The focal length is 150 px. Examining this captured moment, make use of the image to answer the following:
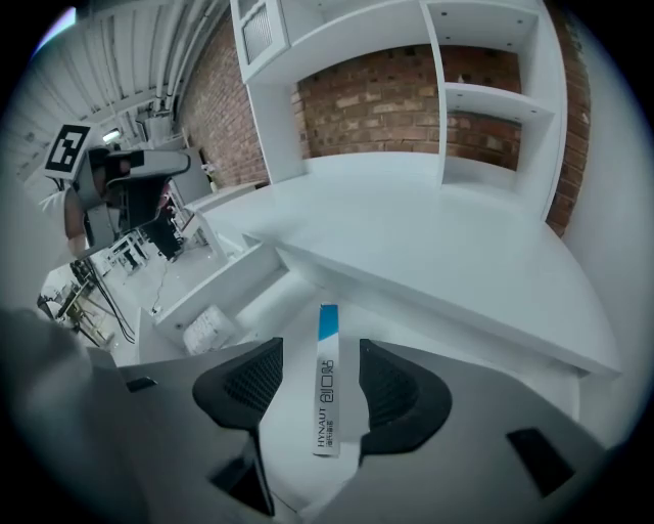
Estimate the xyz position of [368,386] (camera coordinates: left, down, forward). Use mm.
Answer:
(-26, 74, 77)

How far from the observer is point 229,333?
0.224m

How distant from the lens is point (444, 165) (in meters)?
0.270

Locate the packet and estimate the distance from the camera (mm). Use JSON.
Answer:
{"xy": [209, 329], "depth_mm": 204}

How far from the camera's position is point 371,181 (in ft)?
1.347

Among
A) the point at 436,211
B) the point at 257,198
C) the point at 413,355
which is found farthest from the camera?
the point at 257,198

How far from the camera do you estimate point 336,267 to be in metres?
0.155

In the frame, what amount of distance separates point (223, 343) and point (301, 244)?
0.216 m

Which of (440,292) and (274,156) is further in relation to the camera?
(274,156)

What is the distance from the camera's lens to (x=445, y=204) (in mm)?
230

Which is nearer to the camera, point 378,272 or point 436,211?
point 378,272

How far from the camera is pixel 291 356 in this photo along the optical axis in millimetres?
201

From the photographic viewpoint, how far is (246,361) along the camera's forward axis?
6.0 centimetres

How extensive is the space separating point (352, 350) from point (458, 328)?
14.0 cm

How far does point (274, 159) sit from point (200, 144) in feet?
6.990

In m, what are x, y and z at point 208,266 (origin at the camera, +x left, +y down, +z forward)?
(1.515, 0.036, 1.745)

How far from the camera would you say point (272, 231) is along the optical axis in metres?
0.228

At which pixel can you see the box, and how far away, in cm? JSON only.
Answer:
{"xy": [324, 394], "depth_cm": 9.8}

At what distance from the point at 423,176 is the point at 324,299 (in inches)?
20.10
